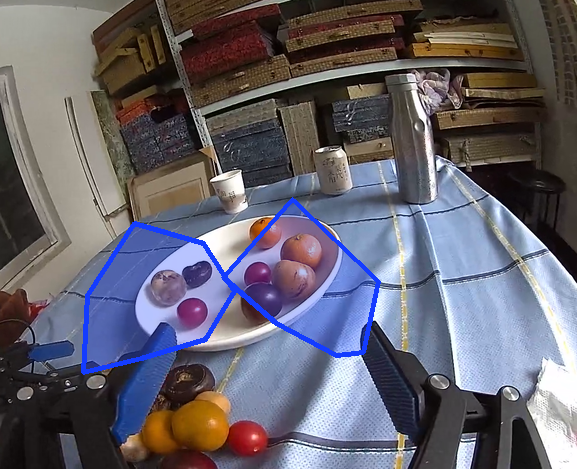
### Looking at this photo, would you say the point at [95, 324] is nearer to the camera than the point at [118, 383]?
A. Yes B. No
B.

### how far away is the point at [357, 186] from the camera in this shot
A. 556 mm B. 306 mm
A.

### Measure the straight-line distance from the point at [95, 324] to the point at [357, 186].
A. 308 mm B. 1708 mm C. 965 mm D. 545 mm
D.

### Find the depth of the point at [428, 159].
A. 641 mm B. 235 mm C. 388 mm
C.

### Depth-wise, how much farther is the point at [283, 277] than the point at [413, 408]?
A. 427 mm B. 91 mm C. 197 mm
C.

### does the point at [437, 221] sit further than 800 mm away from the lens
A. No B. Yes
A.

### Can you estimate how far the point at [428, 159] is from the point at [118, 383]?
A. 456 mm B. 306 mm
A.

